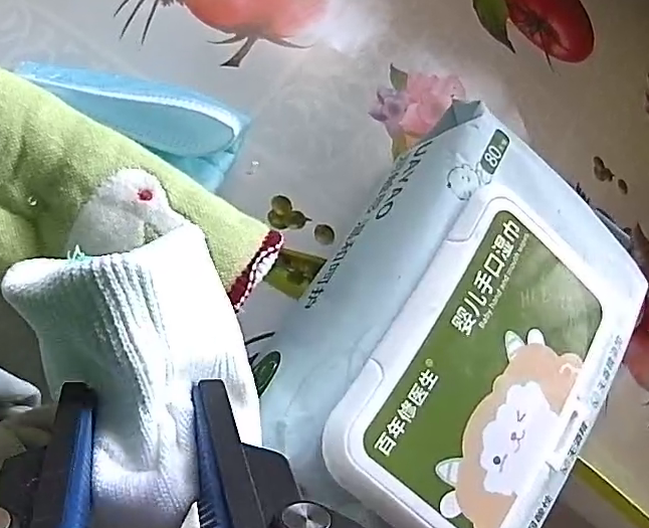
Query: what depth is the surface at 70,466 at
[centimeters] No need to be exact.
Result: 9 centimeters.
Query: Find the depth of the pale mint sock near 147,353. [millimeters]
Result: 106 millimeters.
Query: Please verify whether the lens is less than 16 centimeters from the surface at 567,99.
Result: No.
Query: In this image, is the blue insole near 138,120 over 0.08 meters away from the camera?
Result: Yes.
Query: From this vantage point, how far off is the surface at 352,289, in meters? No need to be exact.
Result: 0.17 meters.
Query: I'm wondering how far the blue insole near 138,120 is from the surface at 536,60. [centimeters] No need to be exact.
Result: 21 centimeters.
